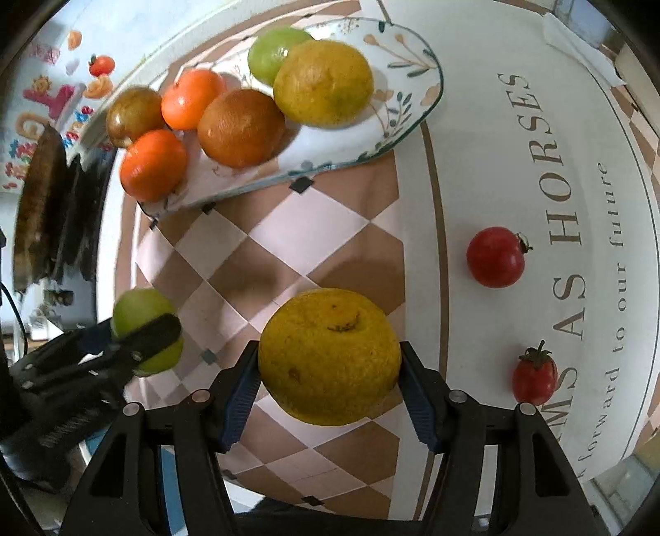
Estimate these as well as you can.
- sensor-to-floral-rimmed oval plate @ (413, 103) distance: 0.119 metres
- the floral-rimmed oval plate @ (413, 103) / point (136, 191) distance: 0.207 metres
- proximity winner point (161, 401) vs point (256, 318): point (256, 318)
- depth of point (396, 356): 0.093 metres
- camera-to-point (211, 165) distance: 0.174 metres
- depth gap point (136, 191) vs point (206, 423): 0.089 metres
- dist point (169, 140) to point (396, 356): 0.213 metres
